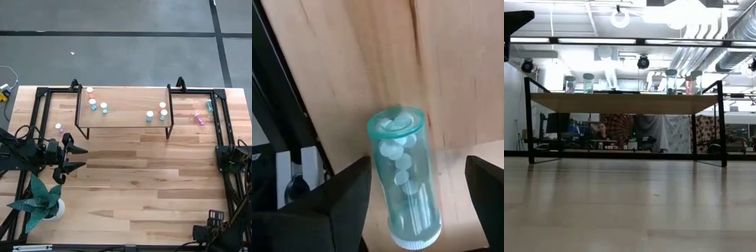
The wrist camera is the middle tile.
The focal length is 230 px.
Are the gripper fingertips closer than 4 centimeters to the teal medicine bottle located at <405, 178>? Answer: Yep.
